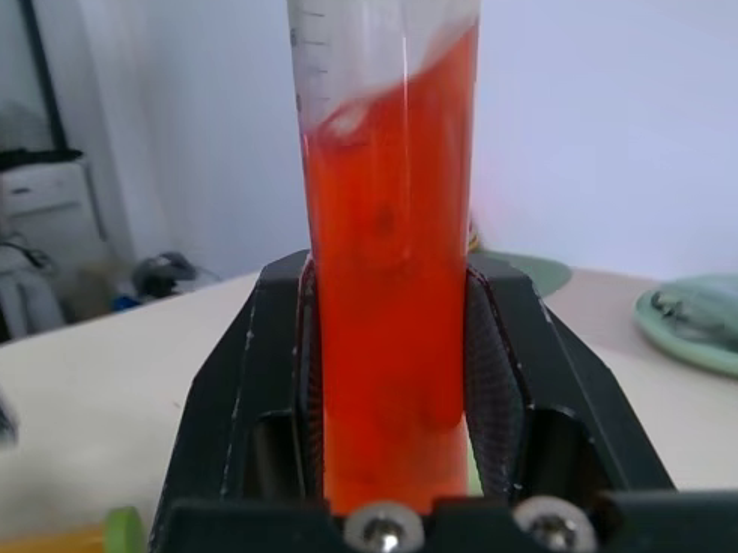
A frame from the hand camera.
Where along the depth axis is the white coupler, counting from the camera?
Not visible.
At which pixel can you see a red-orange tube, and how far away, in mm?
<390, 281>, 82 mm
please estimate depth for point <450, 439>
95 mm.
